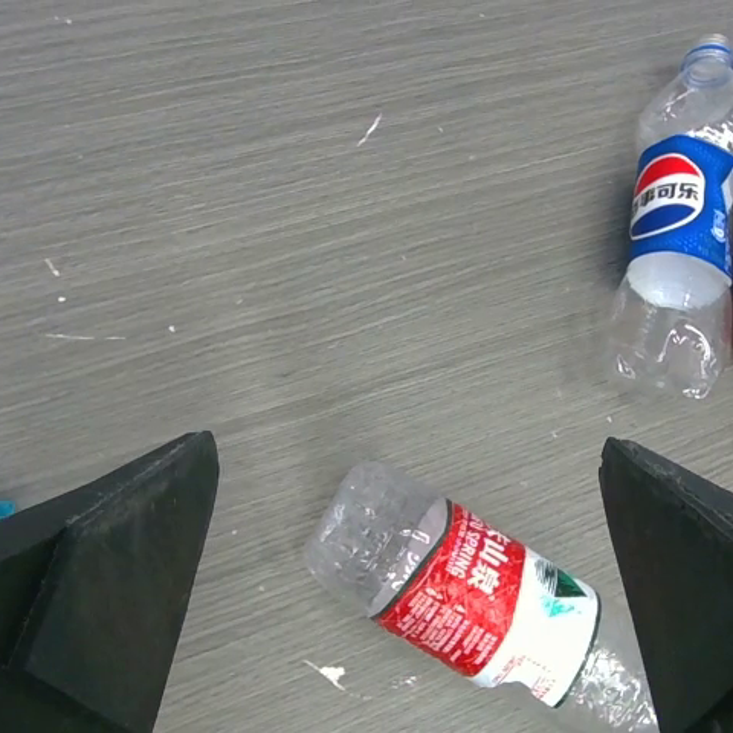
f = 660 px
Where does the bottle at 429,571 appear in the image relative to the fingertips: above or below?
Below.
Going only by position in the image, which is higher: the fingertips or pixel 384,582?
The fingertips.
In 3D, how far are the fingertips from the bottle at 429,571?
14.3 cm.
